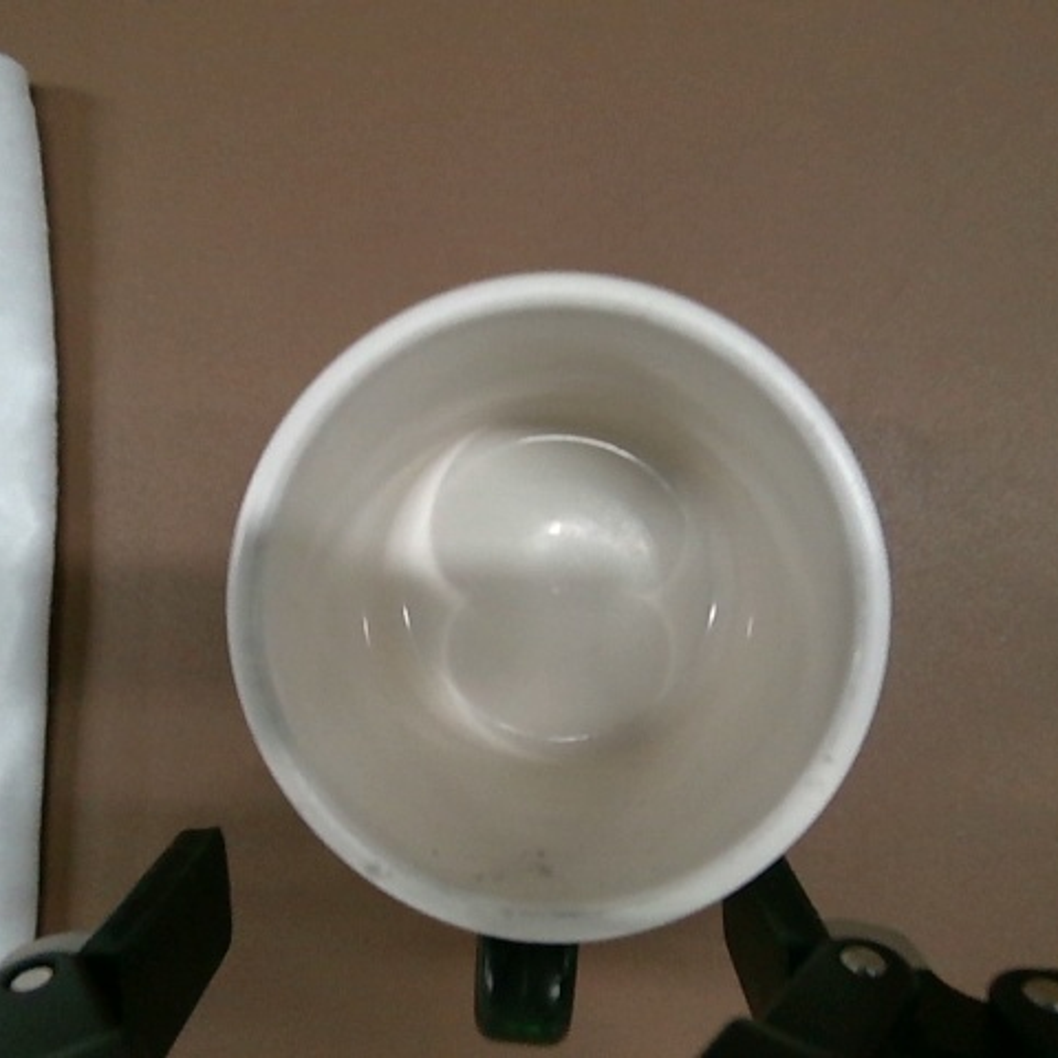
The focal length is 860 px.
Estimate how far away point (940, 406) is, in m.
0.20
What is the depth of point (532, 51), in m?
0.21
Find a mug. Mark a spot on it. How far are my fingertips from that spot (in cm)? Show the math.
Where the fingertips would meet: pixel (476, 843), depth ~ 16.4 cm
Mug: pixel (558, 574), depth ~ 20.1 cm
Forward = object depth - fingertip depth = 20.1 - 16.4 = 3.7 cm
Right of the fingertips ~ 1.7 cm
Down from the fingertips ~ -5.0 cm
Total distance = sqrt(forward**2 + right**2 + down**2) = sqrt(3.7**2 + 1.7**2 + (-5.0)**2) = 6.4 cm
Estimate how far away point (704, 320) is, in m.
0.13
